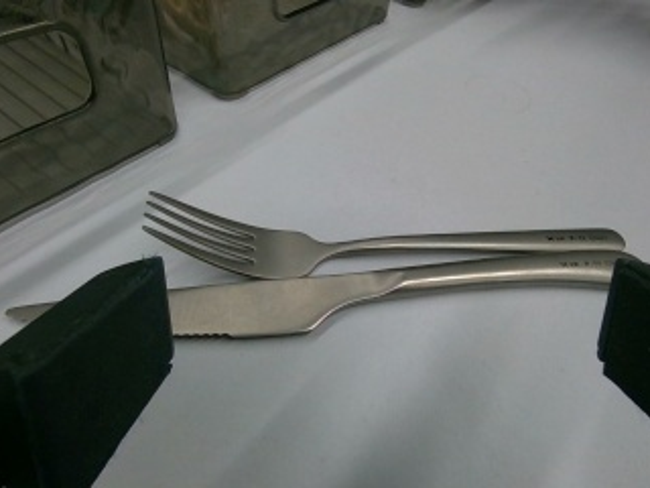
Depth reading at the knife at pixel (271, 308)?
approx. 15.4 cm
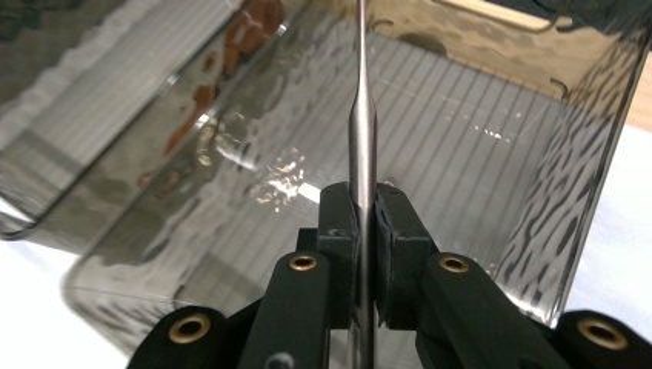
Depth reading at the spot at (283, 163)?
approx. 21.9 cm
